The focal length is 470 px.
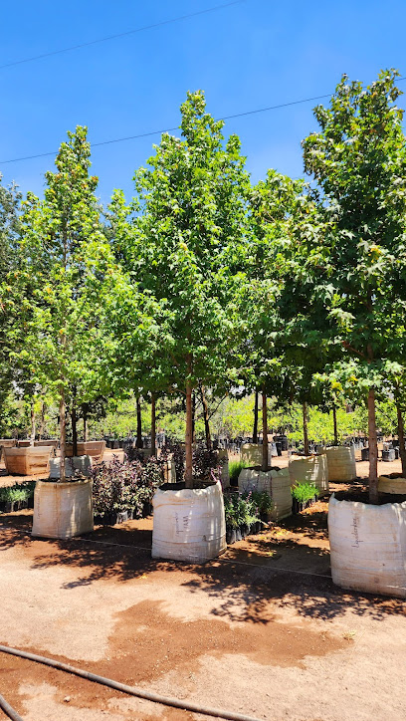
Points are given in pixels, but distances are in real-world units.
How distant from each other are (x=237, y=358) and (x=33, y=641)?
4936mm

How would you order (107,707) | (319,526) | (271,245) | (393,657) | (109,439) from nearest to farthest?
(107,707), (393,657), (271,245), (319,526), (109,439)

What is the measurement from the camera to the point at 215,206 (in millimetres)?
7500

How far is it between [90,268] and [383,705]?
8.51 metres

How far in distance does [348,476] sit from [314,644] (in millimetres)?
11595

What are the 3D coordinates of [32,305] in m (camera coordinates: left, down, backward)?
(3.50, -1.13, -9.59)

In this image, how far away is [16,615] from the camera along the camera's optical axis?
546 centimetres

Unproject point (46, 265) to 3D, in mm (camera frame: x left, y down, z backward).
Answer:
(3344, -2027, -9984)

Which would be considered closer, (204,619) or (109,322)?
(204,619)

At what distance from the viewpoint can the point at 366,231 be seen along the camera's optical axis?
20.6 feet

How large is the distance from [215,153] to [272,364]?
3.95 m

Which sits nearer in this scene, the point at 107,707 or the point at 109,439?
the point at 107,707

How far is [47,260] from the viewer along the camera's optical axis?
9938 mm

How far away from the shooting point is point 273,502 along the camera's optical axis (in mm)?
9742

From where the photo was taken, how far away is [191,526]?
23.4ft

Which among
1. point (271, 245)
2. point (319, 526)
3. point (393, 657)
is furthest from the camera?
point (319, 526)

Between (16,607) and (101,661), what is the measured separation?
1918 millimetres

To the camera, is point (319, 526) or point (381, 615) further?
point (319, 526)

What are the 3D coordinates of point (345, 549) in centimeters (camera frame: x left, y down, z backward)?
(-181, 238, -592)

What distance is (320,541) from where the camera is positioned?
8.40 metres

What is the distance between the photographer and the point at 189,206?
8.27 m

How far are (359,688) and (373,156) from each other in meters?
6.07

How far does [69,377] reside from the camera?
8.98 meters
